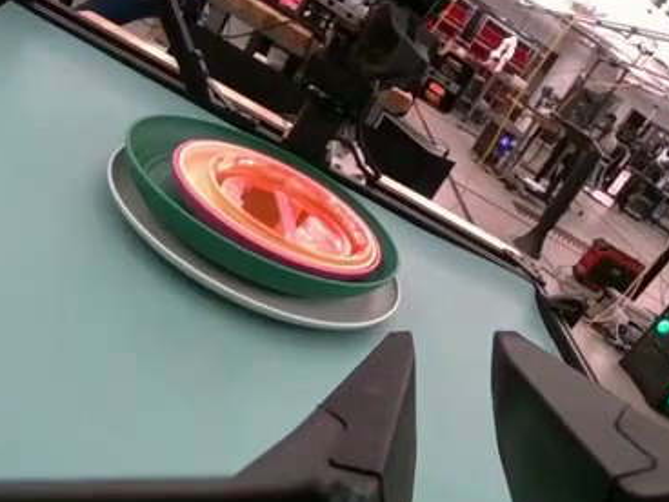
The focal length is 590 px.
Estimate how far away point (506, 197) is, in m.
5.750
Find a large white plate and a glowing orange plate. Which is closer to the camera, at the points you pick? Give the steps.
Large white plate: at (355, 311), depth ~ 46.4 cm
Glowing orange plate: at (295, 206), depth ~ 55.2 cm
Compare the depths: 46.4 < 55.2
Closer: large white plate
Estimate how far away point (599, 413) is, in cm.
7.4
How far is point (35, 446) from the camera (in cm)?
24.0
